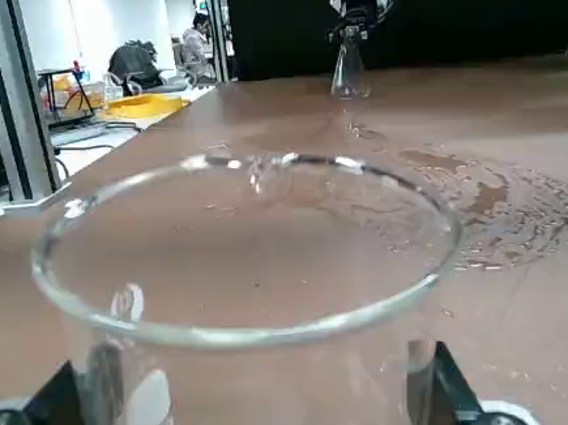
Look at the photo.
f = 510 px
Query: Camera-to-point [408, 44] range in inches? A rough figure will do.
Result: Estimated at 64 in.
Query: Tell me how far it is between point [22, 275] and point [408, 44]. Give it in inches. A rough figure will do.
Result: 59 in or so.
Query: Point [282, 181] and point [445, 164]: distance in inches? A rough figure will do.
Result: Somewhere around 16 in.
Query: Which object has the greater depth, point [445, 164] or point [282, 181]?
Result: That would be point [445, 164].
Query: Please tell me whether point [496, 265] or point [239, 327] is farther from the camera.
Result: Point [496, 265], it's more distant.
Query: Tell which is farther away: point [22, 275] or point [500, 155].
Result: Point [500, 155] is farther.
Query: I want to know how far point [496, 265] is from point [500, 155]. Give it in inches. A rough figure will do.
Result: That's roughly 11 in.
